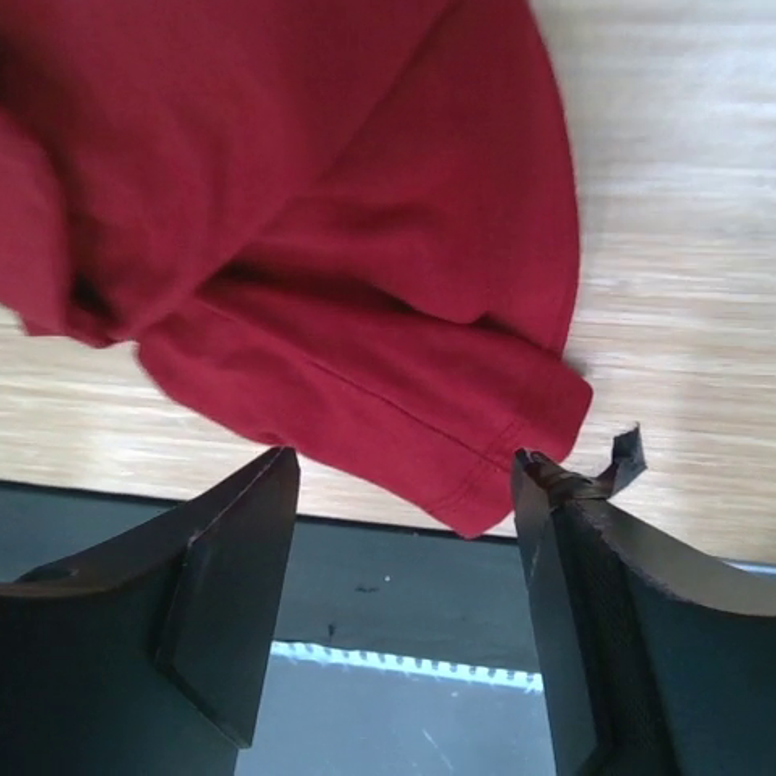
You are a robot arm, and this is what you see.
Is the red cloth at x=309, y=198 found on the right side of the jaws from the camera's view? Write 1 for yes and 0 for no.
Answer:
0
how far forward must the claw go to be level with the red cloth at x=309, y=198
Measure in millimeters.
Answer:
76
